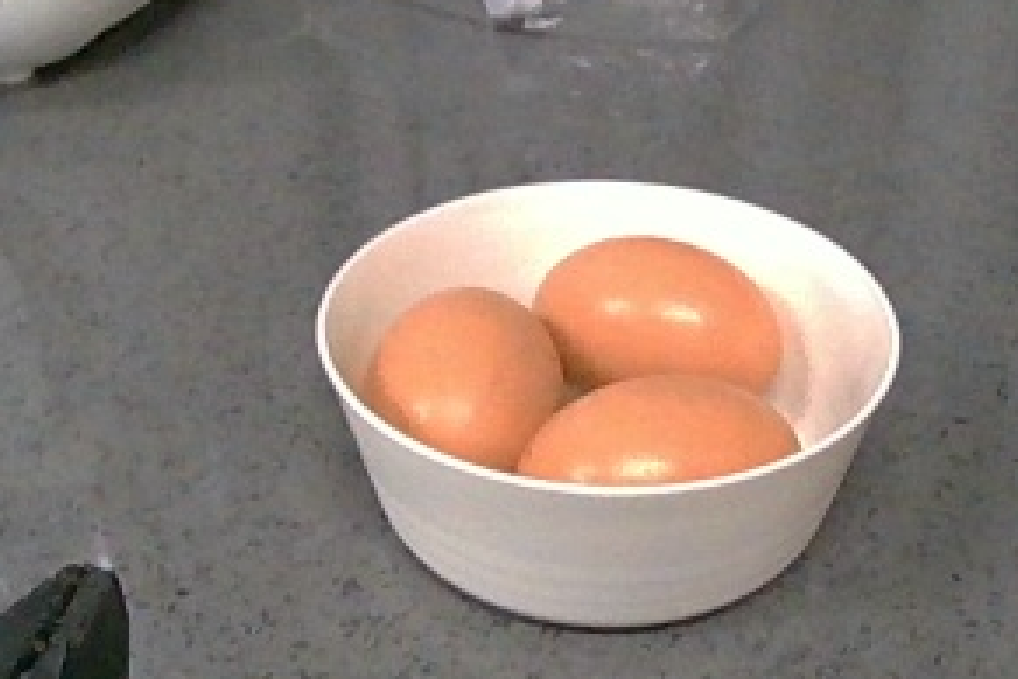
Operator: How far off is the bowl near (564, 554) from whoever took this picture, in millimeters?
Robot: That's 253 mm.
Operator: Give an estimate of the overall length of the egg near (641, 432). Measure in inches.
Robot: It's 1.9 in long.
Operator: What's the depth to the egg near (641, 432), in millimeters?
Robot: I'd say 258 mm.
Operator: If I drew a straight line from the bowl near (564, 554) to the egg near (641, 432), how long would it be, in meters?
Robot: Best guess: 0.026 m.
